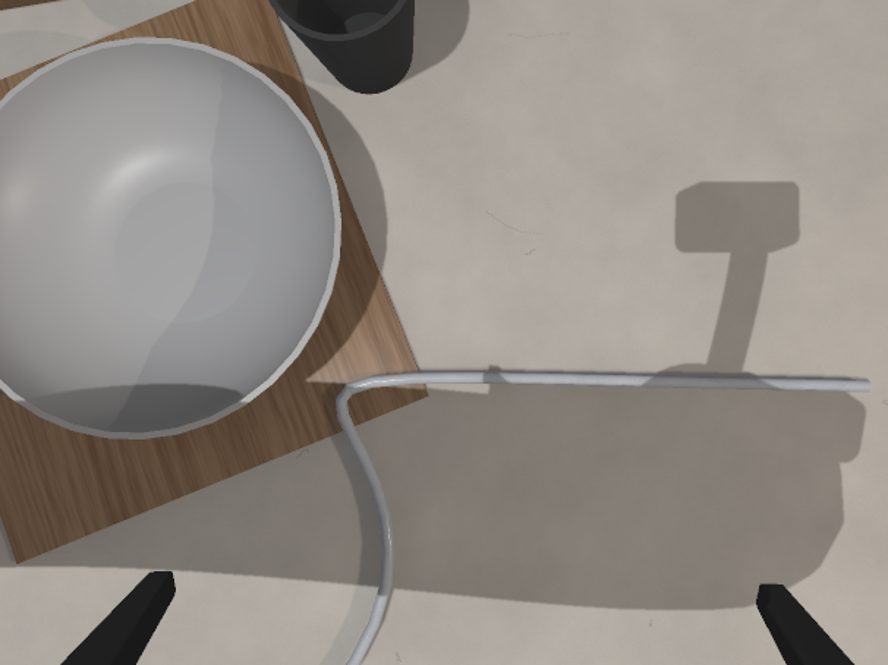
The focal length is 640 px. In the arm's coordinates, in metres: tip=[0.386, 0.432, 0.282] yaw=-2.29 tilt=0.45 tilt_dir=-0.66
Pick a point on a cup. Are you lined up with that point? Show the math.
Cup: pixel (348, 12)
Going straight down, the gripper lands at: (479, 448)
Error right in the picture ≈ -0.077 m
Error up in the picture ≈ 0.235 m
Picture right, in the arm's axes = (cos(yaw), sin(yaw)) = (cos(-2.29), sin(-2.29)) = (-0.659, -0.752)
Picture up, in the arm's axes = (-sin(yaw), cos(yaw)) = (0.752, -0.659)
Move = error right · picture right + error up · picture up = -0.077 · (-0.659, -0.752) + 0.235 · (0.752, -0.659) = (0.227, -0.097) m
New position = tip + move = (0.386, 0.432) + (0.227, -0.097) = (0.613, 0.335) m
Distance to move = √(0.227² + (-0.097)²) = 0.247 m
Lined up (within 0.02 m)? 0.247 ≥ 0.02, so no
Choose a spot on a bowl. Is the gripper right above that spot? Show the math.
Bowl: pixel (157, 238)
Going straight down, the gripper lands at: (479, 448)
Error right in the picture ≈ -0.176 m
Error up in the picture ≈ 0.108 m
Picture right, in the arm's axes = (cos(yaw), sin(yaw)) = (cos(-2.29), sin(-2.29)) = (-0.659, -0.752)
Picture up, in the arm's axes = (-sin(yaw), cos(yaw)) = (0.752, -0.659)
Move = error right · picture right + error up · picture up = -0.176 · (-0.659, -0.752) + 0.108 · (0.752, -0.659) = (0.197, 0.061) m
New position = tip + move = (0.386, 0.432) + (0.197, 0.061) = (0.583, 0.493) m
Distance to move = √(0.197² + 0.061²) = 0.206 m
Lined up (within 0.02 m)? 0.206 ≥ 0.02, so no
